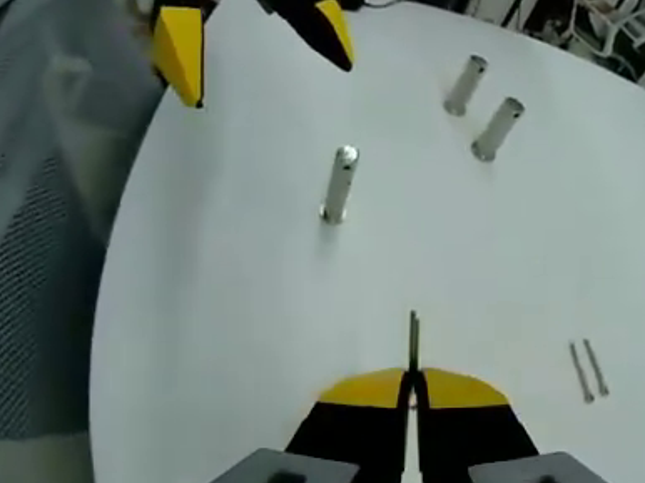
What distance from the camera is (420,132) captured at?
0.304 m

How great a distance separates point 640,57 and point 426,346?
12.047ft

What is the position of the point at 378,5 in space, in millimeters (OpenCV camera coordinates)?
(65, -346, 433)

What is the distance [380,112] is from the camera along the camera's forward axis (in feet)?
1.023

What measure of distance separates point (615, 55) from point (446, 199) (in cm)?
355.6

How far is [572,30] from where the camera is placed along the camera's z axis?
1.486 metres

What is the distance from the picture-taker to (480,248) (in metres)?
0.251

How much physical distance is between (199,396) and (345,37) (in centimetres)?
22.8

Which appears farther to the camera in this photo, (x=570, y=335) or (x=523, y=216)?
(x=523, y=216)

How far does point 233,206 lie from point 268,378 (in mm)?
119

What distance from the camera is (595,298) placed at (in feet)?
0.779

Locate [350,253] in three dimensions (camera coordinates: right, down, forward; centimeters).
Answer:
(1.8, 0.8, 23.8)

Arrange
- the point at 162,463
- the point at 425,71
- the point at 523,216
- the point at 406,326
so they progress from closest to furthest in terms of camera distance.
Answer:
the point at 162,463
the point at 406,326
the point at 523,216
the point at 425,71

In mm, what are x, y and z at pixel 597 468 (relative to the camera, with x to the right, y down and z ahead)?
(189, 182, 164)

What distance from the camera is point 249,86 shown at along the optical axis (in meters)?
0.309

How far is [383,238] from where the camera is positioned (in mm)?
246

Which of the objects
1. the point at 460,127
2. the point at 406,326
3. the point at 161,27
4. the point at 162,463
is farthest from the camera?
the point at 460,127

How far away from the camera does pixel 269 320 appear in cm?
21.1

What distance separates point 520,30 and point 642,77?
1.610 meters

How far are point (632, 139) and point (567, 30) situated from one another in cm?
194.3

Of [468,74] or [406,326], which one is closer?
[406,326]

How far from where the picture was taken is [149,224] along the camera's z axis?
23.1 cm

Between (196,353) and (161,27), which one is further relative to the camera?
(196,353)
